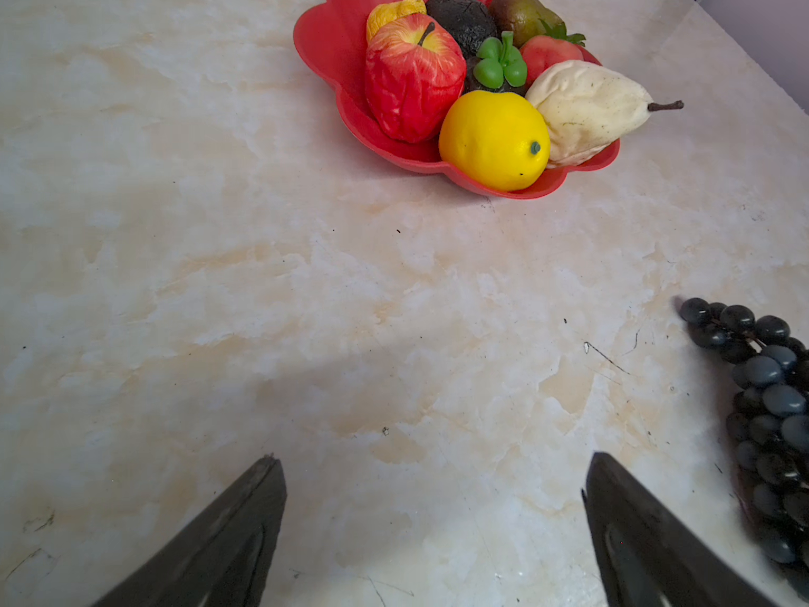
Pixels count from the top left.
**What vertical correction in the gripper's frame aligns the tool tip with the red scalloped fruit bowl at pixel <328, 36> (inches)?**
up: 4.7in

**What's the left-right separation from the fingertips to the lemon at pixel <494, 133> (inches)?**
right: 1.5in

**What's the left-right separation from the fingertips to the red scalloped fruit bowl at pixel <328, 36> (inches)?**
left: 2.9in

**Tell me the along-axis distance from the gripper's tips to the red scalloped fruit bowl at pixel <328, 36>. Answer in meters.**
0.241m

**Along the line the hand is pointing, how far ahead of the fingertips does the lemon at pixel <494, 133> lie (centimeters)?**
16.3cm

